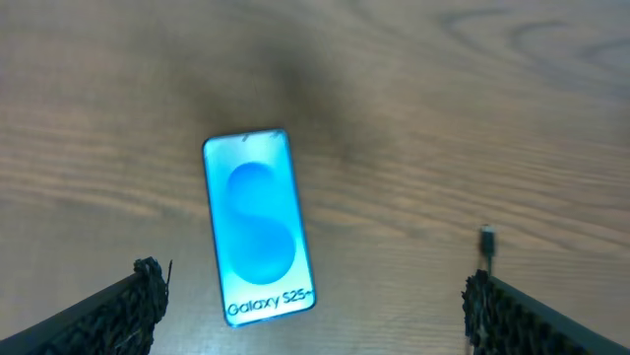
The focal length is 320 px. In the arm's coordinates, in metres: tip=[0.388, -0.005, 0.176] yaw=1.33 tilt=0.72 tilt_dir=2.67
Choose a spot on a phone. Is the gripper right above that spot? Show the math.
Phone: pixel (263, 261)
Going straight down, the gripper lands at: (273, 268)
Error right in the picture ~ -0.008 m
Error up in the picture ~ 0.005 m
Picture right, in the arm's axes = (cos(yaw), sin(yaw)) = (cos(1.33), sin(1.33)) = (0.238, 0.971)
Picture up, in the arm's axes = (-sin(yaw), cos(yaw)) = (-0.971, 0.238)
Move = error right * picture right + error up * picture up = -0.008 * (0.238, 0.971) + 0.005 * (-0.971, 0.238) = (-0.007, -0.007) m
New position = tip + move = (0.388, -0.005) + (-0.007, -0.007) = (0.381, -0.012) m
Distance to move = sqrt((-0.007)**2 + (-0.007)**2) = 0.010 m
Lined up (within 0.02 m)? 0.010 < 0.02, so yes
